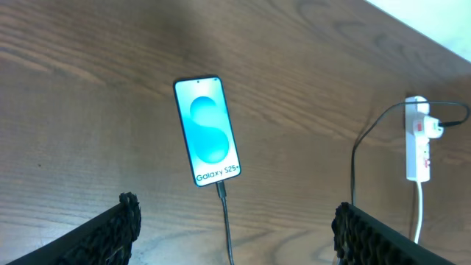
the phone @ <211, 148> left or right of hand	Left.
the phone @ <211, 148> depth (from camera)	0.356 m.
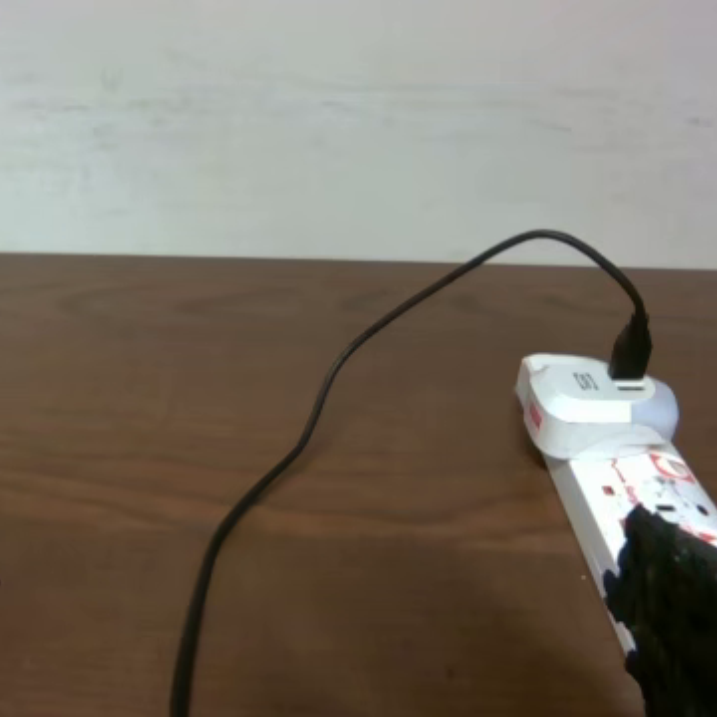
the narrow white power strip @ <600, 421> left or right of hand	Right.
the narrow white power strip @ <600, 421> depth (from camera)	0.314 m.
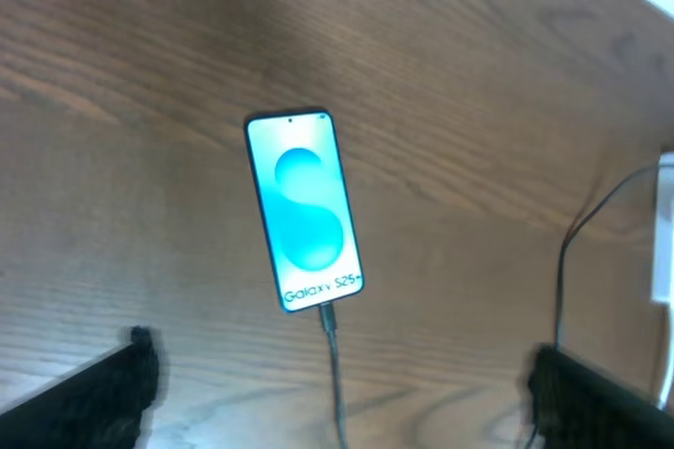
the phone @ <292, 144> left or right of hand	Left.
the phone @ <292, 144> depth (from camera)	0.327 m.
